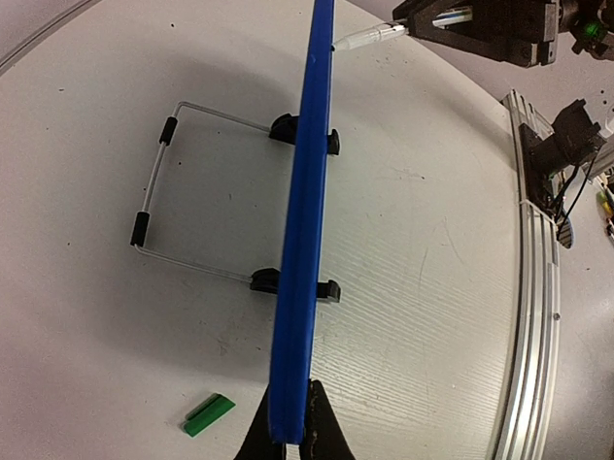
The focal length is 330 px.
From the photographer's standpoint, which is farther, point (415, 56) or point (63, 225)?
point (415, 56)

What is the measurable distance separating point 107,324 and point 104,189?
0.383 feet

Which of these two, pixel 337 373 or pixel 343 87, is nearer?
pixel 337 373

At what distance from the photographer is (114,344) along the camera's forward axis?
210 millimetres

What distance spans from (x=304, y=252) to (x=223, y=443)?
0.231 m

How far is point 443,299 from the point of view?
0.327 meters

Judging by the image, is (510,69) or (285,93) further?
(510,69)

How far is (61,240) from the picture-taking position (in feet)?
0.727

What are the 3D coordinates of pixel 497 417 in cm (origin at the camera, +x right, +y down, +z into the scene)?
(22.0, 21.6, 29.5)

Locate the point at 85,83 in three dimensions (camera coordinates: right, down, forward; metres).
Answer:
(-0.240, -0.159, 0.280)

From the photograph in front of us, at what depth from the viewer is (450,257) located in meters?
0.353

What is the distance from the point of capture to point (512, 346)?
339mm

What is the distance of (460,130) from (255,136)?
330 millimetres

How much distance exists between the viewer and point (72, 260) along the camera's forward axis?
220 millimetres

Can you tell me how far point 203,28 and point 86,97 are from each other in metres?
0.182

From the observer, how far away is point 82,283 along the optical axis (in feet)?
0.710

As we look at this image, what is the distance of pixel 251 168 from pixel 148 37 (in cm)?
23.3

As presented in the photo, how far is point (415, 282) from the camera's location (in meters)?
0.323

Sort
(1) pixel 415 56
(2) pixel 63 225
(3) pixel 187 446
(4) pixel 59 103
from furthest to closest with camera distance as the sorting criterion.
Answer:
(1) pixel 415 56
(4) pixel 59 103
(2) pixel 63 225
(3) pixel 187 446

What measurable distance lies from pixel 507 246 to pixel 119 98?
0.512 m

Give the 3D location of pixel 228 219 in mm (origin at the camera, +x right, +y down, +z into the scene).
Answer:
(-68, -9, 281)

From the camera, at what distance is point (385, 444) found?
0.813ft

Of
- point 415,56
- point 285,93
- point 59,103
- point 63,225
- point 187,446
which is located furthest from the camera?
point 415,56
